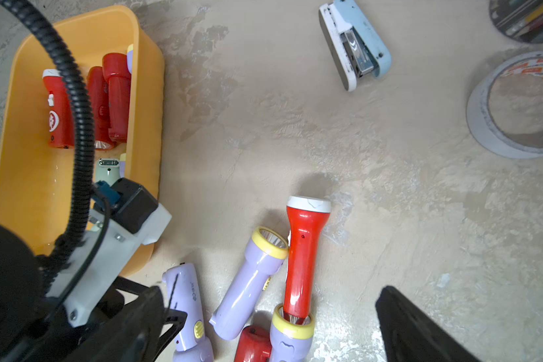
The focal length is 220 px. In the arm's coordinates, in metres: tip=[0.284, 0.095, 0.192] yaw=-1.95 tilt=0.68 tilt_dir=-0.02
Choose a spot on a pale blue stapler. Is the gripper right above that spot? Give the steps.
Pale blue stapler: pixel (354, 42)
Spot straight below the gripper: (311, 252)
Offset right in the picture ≈ 0.055 m
Offset up in the picture ≈ 0.220 m
Picture right, in the arm's axes = (cos(yaw), sin(yaw)) = (cos(-1.95), sin(-1.95)) = (-0.370, -0.929)
Picture up, in the arm's axes = (-sin(yaw), cos(yaw)) = (0.929, -0.370)
Move = offset right × picture right + offset up × picture up = 0.055 × (-0.370, -0.929) + 0.220 × (0.929, -0.370) = (0.184, -0.132) m
Goal = tip + move = (0.284, 0.095) + (0.184, -0.132) = (0.468, -0.037) m
Distance to move = √(0.184² + (-0.132)²) = 0.226 m
Lined up (within 0.02 m)? 0.226 ≥ 0.02, so no
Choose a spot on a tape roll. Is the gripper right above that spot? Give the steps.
Tape roll: pixel (533, 107)
Spot straight below the gripper: (311, 252)
Offset right in the picture ≈ 0.224 m
Offset up in the picture ≈ 0.138 m
Picture right, in the arm's axes = (cos(yaw), sin(yaw)) = (cos(-1.95), sin(-1.95)) = (-0.370, -0.929)
Picture up, in the arm's axes = (-sin(yaw), cos(yaw)) = (0.929, -0.370)
Move = offset right × picture right + offset up × picture up = 0.224 × (-0.370, -0.929) + 0.138 × (0.929, -0.370) = (0.045, -0.259) m
Goal = tip + move = (0.284, 0.095) + (0.045, -0.259) = (0.329, -0.164) m
Distance to move = √(0.045² + (-0.259)²) = 0.263 m
Lined up (within 0.02 m)? 0.263 ≥ 0.02, so no
